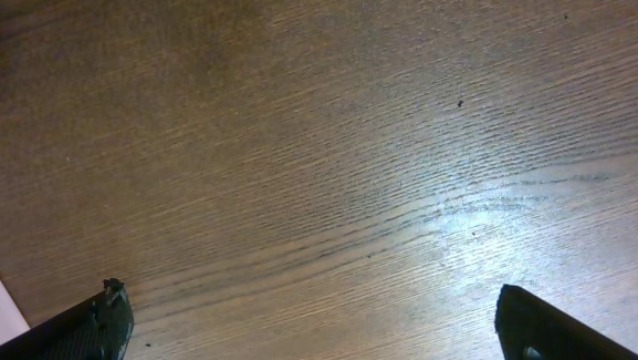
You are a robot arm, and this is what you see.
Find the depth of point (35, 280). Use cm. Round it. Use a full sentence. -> In this image, the depth of point (35, 280) is roughly 20 cm.
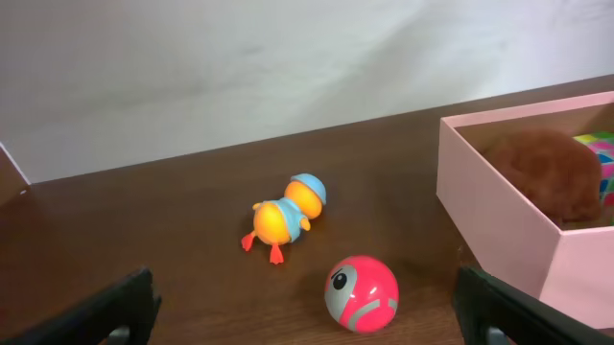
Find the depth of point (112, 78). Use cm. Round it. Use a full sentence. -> In this image, the depth of point (112, 78) is roughly 55 cm.
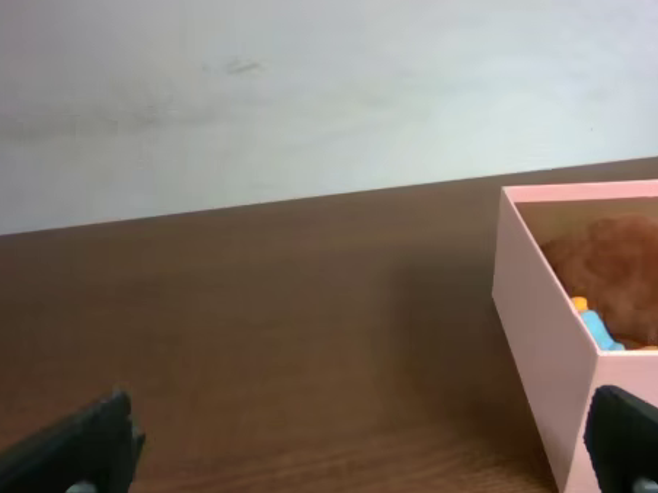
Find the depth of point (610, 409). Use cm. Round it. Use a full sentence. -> In this image, the depth of point (610, 409) is roughly 8 cm.
